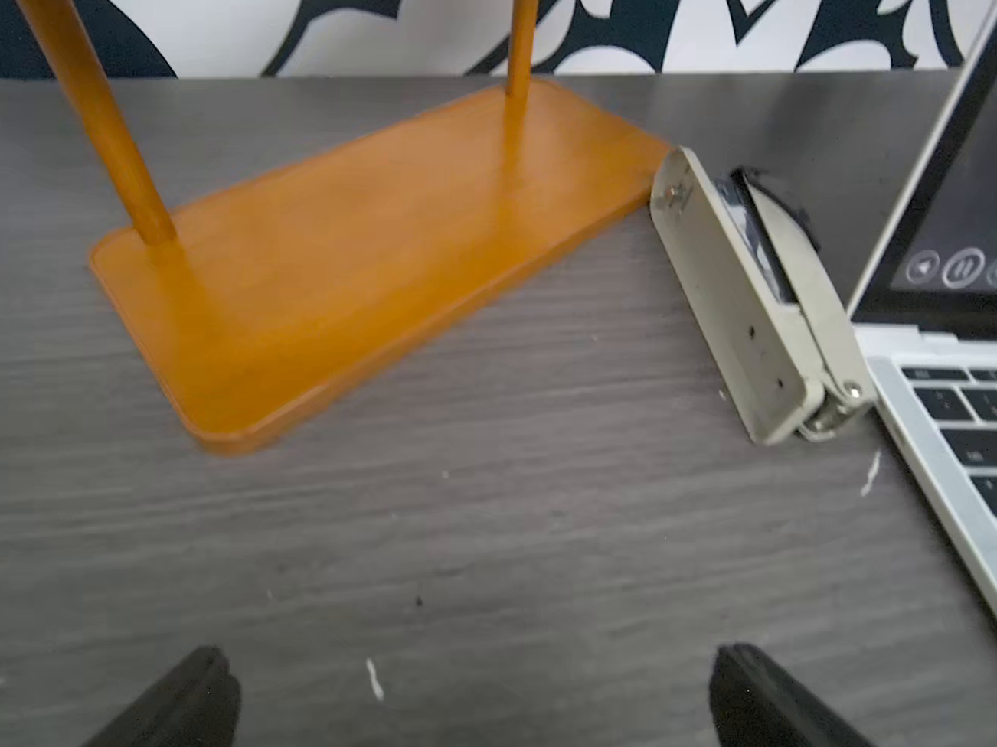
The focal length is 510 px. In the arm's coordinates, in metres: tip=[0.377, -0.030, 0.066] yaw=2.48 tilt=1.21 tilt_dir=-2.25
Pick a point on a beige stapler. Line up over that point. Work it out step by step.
Beige stapler: at (758, 302)
Where the gripper would land: (457, 737)
Offset right in the image ≈ 0.110 m
Offset up in the image ≈ 0.124 m
Image right, in the arm's axes = (cos(yaw), sin(yaw)) = (cos(2.48), sin(2.48)) = (-0.789, 0.614)
Image up, in the arm's axes = (-sin(yaw), cos(yaw)) = (-0.614, -0.789)
Move = offset right × image right + offset up × image up = 0.110 × (-0.789, 0.614) + 0.124 × (-0.614, -0.789) = (-0.163, -0.030) m
Goal = tip + move = (0.377, -0.030) + (-0.163, -0.030) = (0.214, -0.060) m
Distance to move = √((-0.163)² + (-0.030)²) = 0.166 m
Lined up before moving (within 0.02 m)? 0.166 ≥ 0.02, so no
